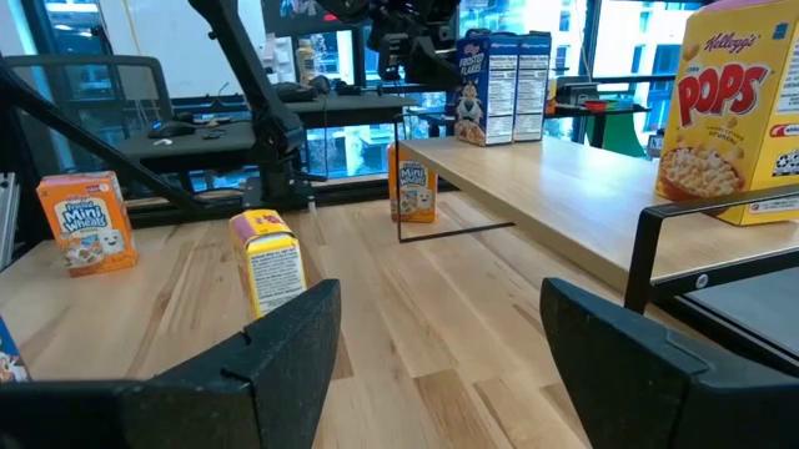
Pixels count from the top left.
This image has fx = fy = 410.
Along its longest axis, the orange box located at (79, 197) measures 0.125 m.
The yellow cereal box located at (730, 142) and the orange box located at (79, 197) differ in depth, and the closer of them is the yellow cereal box.
